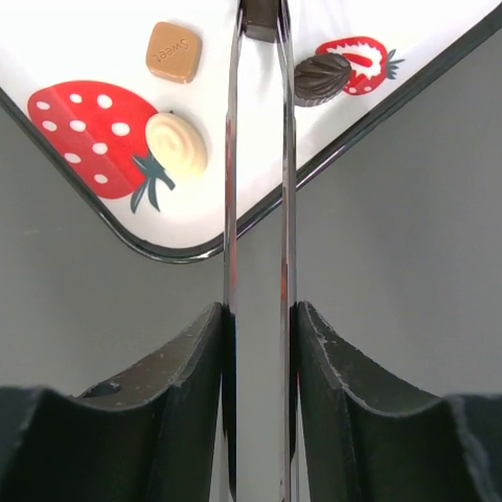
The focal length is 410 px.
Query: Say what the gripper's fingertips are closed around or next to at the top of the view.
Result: A dark brown piece is between the gripper's fingertips.
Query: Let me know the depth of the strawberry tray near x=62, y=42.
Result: 0.215 m
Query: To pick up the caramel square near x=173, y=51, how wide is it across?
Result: 0.028 m
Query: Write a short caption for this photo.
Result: A gripper reaches over a fruit-patterned tray holding a few sweets.
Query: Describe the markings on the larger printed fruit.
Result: White oval spots on red
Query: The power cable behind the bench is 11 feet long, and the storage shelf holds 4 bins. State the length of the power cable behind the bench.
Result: The power cable behind the bench is 11 feet long.
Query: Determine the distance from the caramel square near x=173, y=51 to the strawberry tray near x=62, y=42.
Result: 0.060 m
